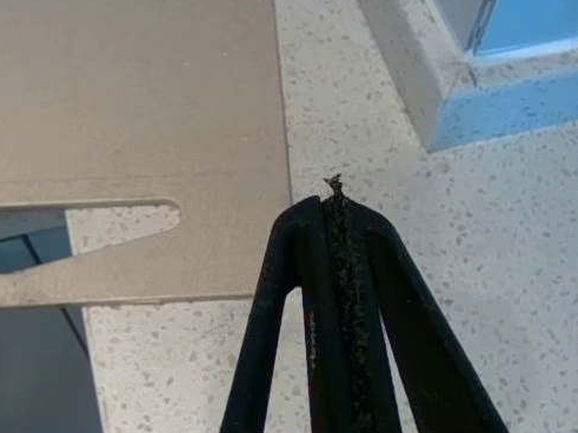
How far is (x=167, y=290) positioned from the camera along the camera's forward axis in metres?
0.325

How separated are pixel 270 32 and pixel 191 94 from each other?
0.058m

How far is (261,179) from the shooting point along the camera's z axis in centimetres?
35.6

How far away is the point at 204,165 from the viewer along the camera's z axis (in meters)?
0.358

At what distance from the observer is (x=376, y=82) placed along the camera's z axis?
0.393 metres

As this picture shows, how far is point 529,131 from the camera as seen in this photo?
1.269 ft

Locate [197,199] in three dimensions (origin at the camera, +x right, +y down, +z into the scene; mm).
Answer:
(-43, -8, 349)

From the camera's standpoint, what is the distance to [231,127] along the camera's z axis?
0.370 meters

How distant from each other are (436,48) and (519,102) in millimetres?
50

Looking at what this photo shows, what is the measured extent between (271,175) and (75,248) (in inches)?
3.77

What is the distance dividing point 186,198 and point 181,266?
0.035 meters

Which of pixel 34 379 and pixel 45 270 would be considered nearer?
pixel 45 270

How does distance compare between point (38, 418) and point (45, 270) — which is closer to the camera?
point (45, 270)

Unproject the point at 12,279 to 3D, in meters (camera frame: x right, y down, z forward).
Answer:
(-0.121, 0.027, 0.325)

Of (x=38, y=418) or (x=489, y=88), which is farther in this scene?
(x=38, y=418)

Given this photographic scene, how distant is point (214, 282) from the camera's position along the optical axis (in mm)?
328

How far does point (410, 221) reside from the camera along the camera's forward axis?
355 mm

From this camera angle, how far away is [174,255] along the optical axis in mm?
334

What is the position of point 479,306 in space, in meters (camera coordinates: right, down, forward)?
(0.083, 0.040, 0.336)

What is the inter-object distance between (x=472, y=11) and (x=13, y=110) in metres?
0.219

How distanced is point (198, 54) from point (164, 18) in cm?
3.1
